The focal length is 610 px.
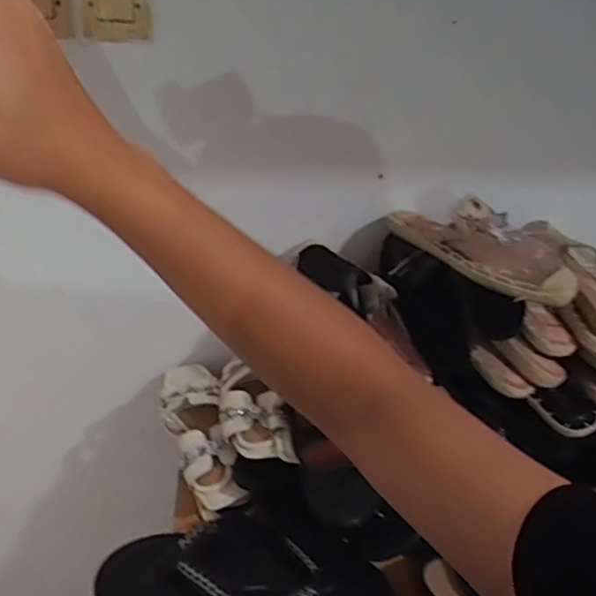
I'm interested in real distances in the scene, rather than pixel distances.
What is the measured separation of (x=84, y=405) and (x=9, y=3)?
2.894 feet

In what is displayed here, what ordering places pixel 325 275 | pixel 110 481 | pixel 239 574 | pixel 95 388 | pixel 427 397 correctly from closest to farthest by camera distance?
pixel 427 397 → pixel 239 574 → pixel 325 275 → pixel 95 388 → pixel 110 481

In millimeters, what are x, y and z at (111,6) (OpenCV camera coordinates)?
(-213, -333, 704)

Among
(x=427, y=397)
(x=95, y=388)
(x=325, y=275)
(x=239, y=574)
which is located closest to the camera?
(x=427, y=397)

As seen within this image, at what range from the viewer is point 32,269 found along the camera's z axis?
93.7cm

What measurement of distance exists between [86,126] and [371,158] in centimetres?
59.6

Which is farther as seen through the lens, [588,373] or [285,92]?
[285,92]

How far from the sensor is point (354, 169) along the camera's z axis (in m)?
0.886

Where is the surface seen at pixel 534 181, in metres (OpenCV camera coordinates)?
(0.389, -0.192, 1.003)

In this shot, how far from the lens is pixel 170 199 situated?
32.0 cm

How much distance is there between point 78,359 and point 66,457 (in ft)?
0.756

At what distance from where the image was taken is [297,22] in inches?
30.08

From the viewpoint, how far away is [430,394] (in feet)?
1.170

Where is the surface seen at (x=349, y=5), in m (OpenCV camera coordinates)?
(0.059, -0.339, 0.712)

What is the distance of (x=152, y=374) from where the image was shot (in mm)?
1007

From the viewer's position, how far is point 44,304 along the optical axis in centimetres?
96.6

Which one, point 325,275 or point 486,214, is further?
point 325,275

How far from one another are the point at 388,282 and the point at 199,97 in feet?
1.107

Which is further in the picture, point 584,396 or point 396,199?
point 396,199

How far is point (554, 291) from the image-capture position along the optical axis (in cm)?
71.6

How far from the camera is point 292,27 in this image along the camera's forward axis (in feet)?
2.542

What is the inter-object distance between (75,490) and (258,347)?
3.190ft

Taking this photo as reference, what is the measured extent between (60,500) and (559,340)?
958 millimetres
